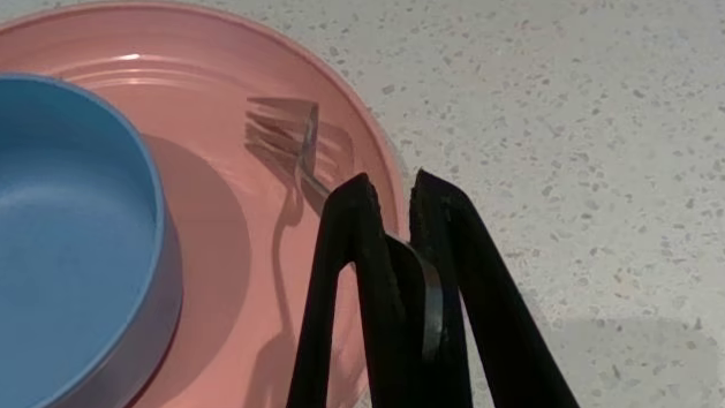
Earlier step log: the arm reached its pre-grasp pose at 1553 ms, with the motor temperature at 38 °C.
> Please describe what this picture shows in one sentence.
A black two-fingered gripper is positioned at a fork over a pink plate that also holds a blue bowl, all on a pale speckled surface.
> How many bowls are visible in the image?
There is one bowl visible.
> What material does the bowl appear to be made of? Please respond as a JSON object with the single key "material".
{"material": "plastic"}
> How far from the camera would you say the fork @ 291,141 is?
278 mm
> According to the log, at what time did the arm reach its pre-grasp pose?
The arm reached its pre-grasp pose at 1553 ms.
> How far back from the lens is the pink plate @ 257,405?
237 mm
